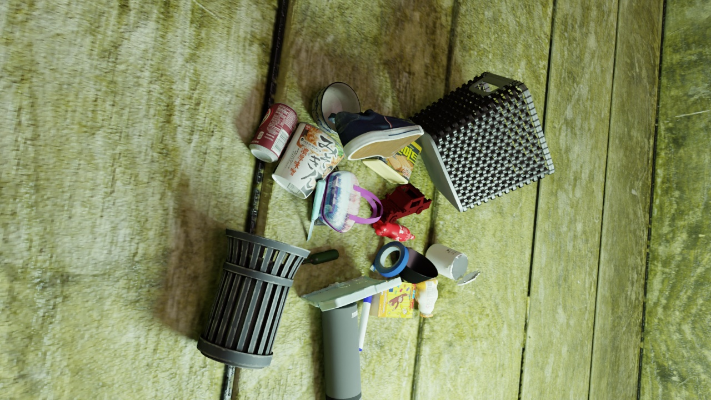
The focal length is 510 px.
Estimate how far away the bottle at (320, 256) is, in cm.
114.1
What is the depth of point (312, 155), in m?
1.004
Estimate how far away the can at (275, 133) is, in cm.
103.7
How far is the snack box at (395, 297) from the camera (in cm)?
129.0
